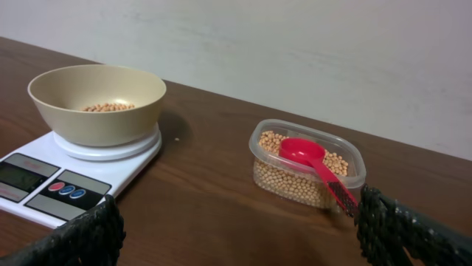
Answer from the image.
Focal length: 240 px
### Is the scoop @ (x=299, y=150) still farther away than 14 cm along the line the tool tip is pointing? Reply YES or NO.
YES

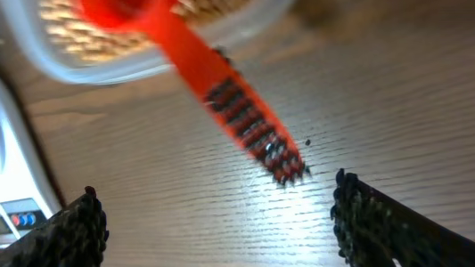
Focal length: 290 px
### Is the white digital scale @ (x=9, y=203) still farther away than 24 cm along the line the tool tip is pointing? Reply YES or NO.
NO

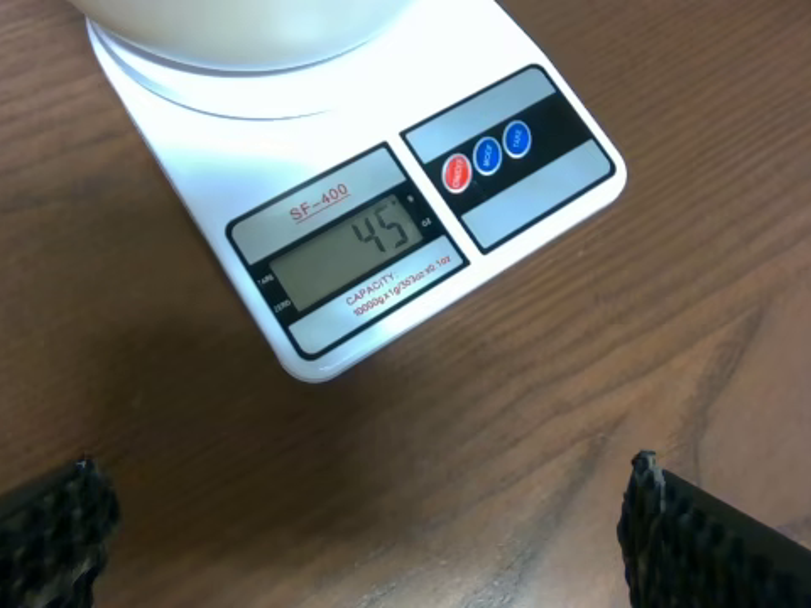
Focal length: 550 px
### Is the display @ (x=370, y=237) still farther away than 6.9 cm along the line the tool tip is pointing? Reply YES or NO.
YES

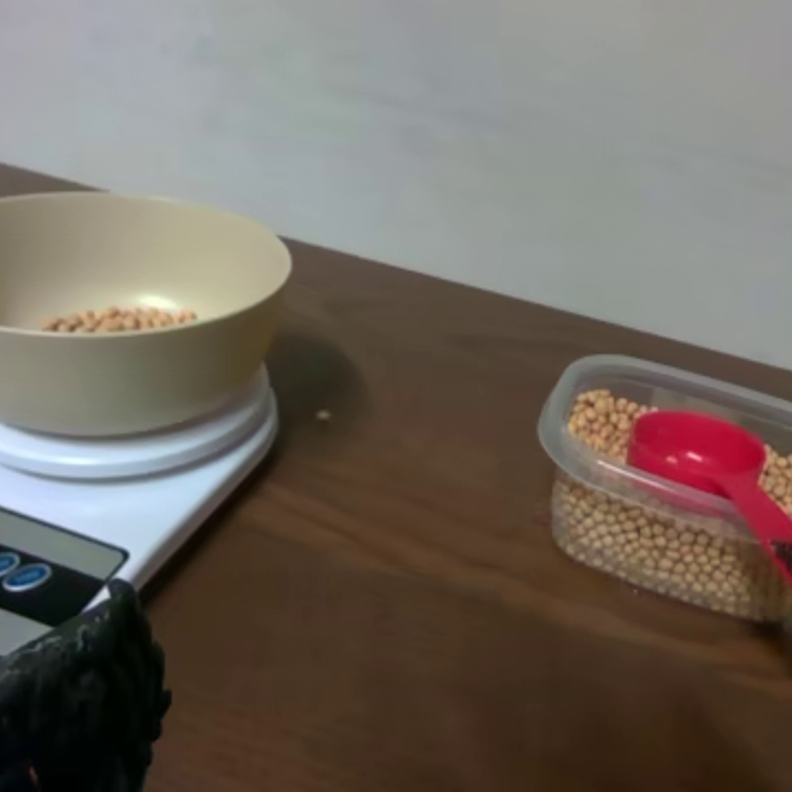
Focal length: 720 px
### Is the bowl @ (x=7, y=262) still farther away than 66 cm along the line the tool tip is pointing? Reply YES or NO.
NO

